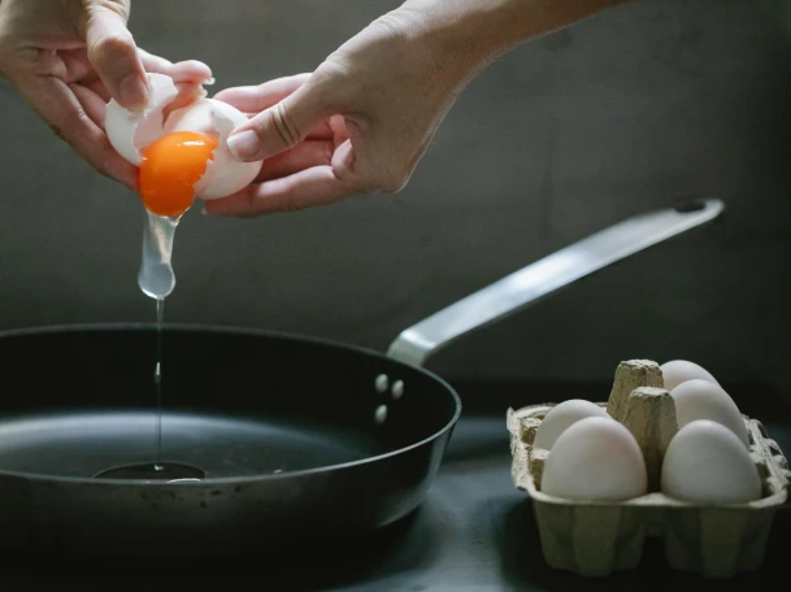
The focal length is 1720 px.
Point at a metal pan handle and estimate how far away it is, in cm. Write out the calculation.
Position in the image: (548, 277)
Opposite edges: (387, 352), (717, 199)
Apparent span = √((717 - 387)² + (352 - 199)²) = 364 px
True span ≈ 16.6 cm
Distance from the camera = focal length · true span / apparent span = 1720 · 16.6 / 364 = 78.4 cm
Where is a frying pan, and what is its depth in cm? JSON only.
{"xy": [216, 421], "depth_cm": 83.4}
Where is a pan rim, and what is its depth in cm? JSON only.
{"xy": [138, 327], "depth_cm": 83.5}
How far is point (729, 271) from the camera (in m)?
0.893
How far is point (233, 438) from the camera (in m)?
0.816
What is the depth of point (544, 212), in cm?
88.8
